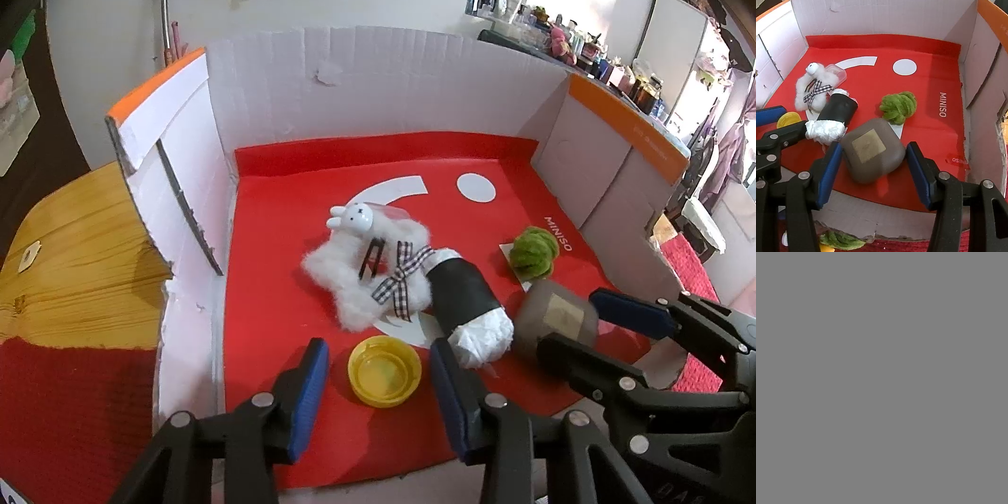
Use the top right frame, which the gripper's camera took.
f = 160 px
**Question:** Does the green woolly ball at (898, 105) measure less than 0.021 metres from side to side?
**Answer:** no

**Question:** Which is closer to the camera if you compare the green woolly ball at (898, 105) and the grey-brown pouch at (873, 154)?
**Answer:** grey-brown pouch

